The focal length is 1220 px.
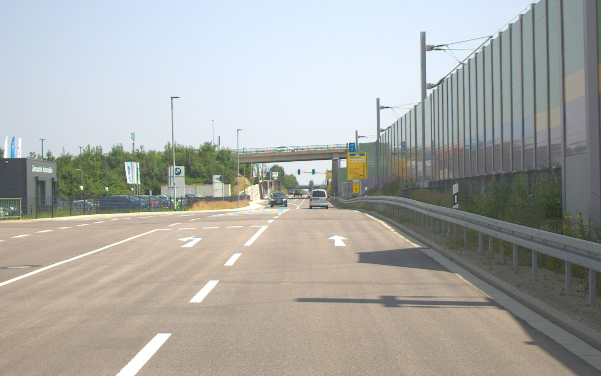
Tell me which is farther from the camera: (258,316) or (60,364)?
(258,316)

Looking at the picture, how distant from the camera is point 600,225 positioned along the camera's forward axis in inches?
840

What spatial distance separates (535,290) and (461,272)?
3.48 metres

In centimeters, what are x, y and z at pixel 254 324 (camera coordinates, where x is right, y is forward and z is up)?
(-48, 1283, -143)

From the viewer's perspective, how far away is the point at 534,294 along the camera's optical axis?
15.9 metres

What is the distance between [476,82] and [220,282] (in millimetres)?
33928

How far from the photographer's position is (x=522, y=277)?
18.6 meters

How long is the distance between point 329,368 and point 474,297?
21.3 ft

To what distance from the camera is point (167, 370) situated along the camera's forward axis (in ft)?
31.9

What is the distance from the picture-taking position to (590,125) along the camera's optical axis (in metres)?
22.0

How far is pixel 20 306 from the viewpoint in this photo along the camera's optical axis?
15.3m

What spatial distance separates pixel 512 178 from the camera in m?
38.1

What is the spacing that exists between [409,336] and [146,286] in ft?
20.7

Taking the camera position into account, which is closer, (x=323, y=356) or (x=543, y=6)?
(x=323, y=356)

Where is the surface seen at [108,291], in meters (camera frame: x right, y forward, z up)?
(-2.67, 16.93, -1.43)

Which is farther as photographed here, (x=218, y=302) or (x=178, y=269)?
(x=178, y=269)

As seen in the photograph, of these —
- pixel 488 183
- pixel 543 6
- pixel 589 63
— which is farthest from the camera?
pixel 488 183

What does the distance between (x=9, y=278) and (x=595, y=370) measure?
1230 cm

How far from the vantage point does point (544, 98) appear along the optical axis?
3398 cm

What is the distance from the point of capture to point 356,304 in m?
15.0

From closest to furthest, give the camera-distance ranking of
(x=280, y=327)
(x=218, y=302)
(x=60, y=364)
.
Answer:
(x=60, y=364) → (x=280, y=327) → (x=218, y=302)

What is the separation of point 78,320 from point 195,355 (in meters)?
3.20

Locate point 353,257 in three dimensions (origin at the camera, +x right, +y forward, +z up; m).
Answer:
(1.00, 23.27, -1.31)
